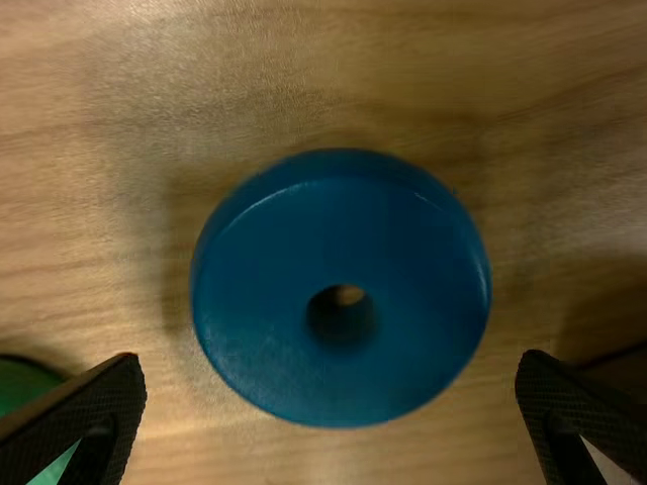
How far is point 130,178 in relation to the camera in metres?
0.09

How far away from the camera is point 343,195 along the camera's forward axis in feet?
0.24

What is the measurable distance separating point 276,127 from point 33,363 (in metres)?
0.10

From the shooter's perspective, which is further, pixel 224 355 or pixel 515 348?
pixel 515 348

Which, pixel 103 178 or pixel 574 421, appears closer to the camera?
pixel 574 421

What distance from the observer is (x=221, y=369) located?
88mm

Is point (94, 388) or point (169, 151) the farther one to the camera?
point (169, 151)

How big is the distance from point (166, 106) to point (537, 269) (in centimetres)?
9.8

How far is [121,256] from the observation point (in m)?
0.10

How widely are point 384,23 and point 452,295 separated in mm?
57

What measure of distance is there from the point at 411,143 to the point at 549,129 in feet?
0.10

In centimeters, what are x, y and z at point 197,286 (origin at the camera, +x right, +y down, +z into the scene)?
(-2.7, 0.9, 8.1)

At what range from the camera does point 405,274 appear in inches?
3.14

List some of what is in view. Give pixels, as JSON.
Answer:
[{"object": "dark blue ring", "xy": [404, 303]}]

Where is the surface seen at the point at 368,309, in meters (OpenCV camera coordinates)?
(0.010, 0.016, 0.091)

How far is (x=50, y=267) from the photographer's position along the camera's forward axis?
10.0cm

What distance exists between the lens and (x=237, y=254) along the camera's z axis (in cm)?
7.8

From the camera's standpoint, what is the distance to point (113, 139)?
8.8 centimetres
